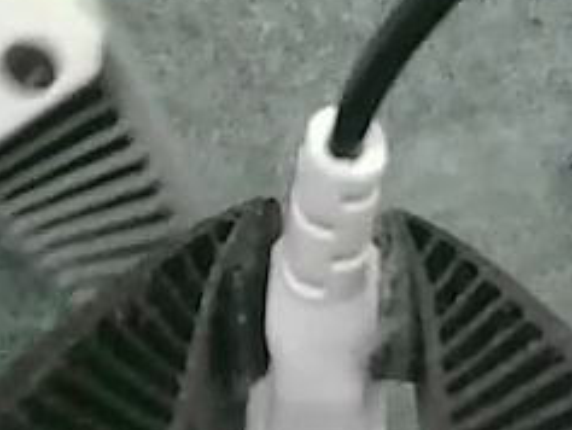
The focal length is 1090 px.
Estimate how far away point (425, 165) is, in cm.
38.5
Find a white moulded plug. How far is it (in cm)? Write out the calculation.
Pixel: (317, 411)
Edge pixels: (266, 300), (380, 300)
Span in the image = 380 − 266 = 114 px
Real span ≈ 1.1 cm
Depth = focal length × real span ÷ span in the image = 1090 × 1.1 ÷ 114 = 10.5 cm
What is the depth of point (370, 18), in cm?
39.2
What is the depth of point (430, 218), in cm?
38.0
